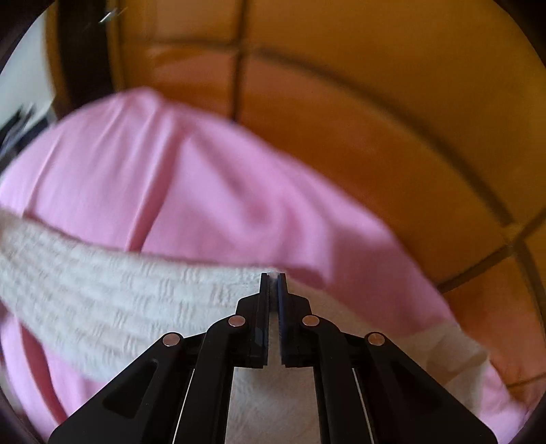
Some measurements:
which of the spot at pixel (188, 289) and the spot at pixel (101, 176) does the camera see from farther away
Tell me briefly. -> Farther: the spot at pixel (101, 176)
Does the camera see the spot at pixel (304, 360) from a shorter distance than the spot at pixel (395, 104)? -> Yes.
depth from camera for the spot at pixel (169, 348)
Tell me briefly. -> Maybe 6.1 cm.
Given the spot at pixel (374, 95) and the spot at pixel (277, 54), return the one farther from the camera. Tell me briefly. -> The spot at pixel (277, 54) is more distant.
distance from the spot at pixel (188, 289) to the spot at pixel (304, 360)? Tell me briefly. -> approx 9.9 cm
